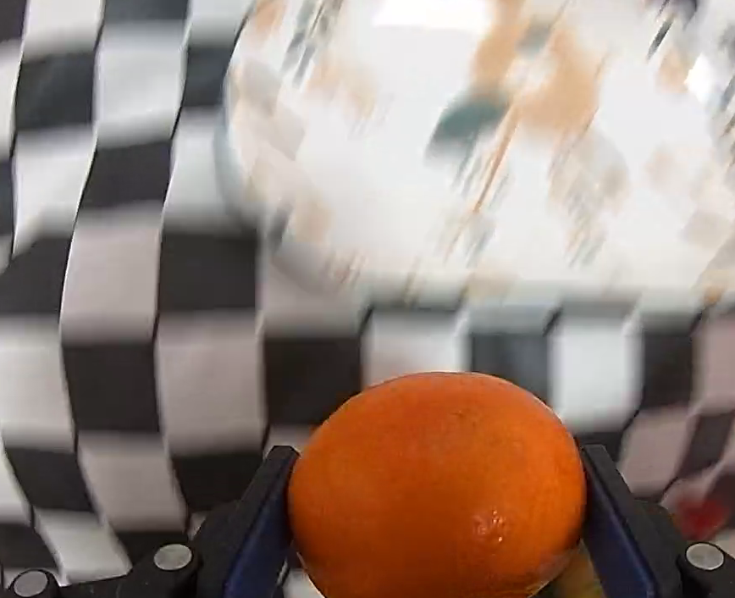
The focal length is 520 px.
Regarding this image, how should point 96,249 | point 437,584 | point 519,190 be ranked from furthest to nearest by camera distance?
point 519,190 → point 96,249 → point 437,584

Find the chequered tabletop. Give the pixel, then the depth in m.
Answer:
[92,165], 0.197 m

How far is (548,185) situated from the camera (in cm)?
22.5

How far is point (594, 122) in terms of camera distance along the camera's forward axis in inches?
9.00

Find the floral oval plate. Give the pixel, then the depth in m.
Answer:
(498, 140), 0.224 m

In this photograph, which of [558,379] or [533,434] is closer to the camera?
[533,434]

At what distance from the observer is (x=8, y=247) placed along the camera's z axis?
18.7cm

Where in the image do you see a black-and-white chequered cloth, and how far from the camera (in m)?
(50, 250), 0.187 m

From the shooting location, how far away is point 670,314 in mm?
217

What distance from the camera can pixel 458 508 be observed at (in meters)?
0.078

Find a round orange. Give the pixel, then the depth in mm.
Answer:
(434, 500), 80 mm

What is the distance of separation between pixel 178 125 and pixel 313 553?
18.3cm

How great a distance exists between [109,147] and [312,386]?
0.135 m

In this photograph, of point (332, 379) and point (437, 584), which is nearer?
point (437, 584)

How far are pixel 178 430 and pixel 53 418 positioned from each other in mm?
58

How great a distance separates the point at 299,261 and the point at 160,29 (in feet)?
0.402

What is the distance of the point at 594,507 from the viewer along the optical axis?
3.39 inches

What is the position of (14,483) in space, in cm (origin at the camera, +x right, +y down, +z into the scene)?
(-16.9, 8.3, 19.2)

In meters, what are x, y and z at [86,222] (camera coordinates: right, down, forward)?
(-0.116, -0.032, 0.189)

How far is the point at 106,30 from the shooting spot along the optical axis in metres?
0.186

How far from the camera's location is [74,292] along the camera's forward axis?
188 millimetres
